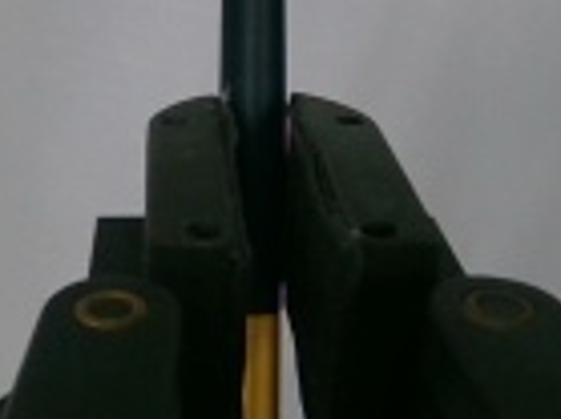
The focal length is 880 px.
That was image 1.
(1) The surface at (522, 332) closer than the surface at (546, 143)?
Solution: yep
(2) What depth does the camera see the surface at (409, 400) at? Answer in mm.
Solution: 79 mm
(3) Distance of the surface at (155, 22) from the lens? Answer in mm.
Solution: 202 mm
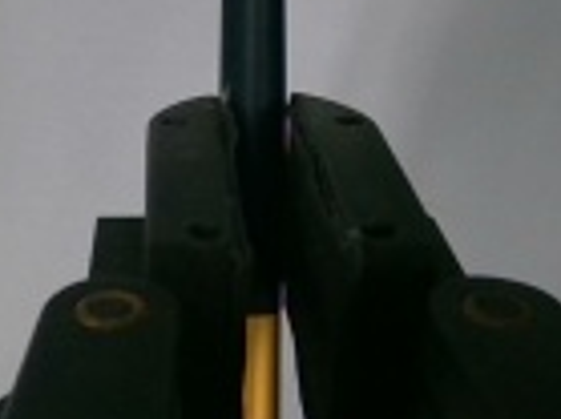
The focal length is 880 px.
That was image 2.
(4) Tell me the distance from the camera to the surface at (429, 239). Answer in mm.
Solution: 78 mm
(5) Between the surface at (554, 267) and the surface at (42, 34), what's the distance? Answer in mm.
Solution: 151 mm
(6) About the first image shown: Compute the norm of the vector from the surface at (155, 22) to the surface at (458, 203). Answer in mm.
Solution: 81 mm
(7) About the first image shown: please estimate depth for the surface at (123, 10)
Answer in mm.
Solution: 201 mm
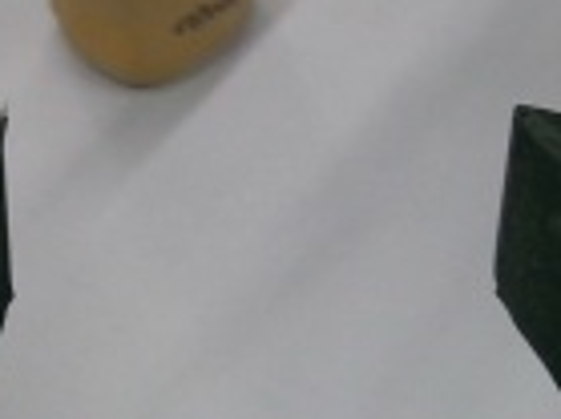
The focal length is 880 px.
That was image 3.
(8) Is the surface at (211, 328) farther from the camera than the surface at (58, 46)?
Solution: nope
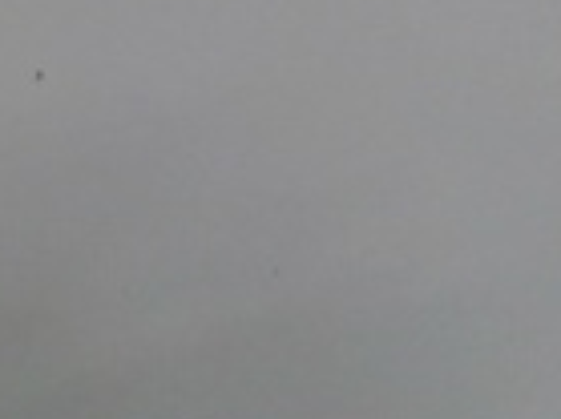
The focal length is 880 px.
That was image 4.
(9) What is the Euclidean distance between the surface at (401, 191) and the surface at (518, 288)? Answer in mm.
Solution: 34 mm
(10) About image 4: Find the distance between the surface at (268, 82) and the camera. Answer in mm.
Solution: 232 mm
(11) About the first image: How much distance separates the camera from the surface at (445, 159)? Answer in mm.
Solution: 207 mm
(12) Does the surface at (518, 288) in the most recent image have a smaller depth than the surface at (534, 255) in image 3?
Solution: nope
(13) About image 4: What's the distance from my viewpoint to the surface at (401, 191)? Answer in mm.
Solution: 217 mm
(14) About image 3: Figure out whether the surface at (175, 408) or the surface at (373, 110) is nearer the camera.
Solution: the surface at (175, 408)
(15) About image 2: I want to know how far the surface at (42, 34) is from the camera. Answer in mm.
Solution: 228 mm
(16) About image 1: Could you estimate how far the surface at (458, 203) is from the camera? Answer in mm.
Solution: 208 mm
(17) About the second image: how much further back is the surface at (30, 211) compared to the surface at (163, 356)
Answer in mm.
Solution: 173 mm
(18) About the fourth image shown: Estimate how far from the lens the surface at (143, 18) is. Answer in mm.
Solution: 241 mm
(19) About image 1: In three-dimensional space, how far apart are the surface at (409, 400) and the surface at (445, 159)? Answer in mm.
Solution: 134 mm
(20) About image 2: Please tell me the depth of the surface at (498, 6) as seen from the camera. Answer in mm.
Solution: 233 mm
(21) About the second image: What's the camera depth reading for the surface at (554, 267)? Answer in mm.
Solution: 247 mm
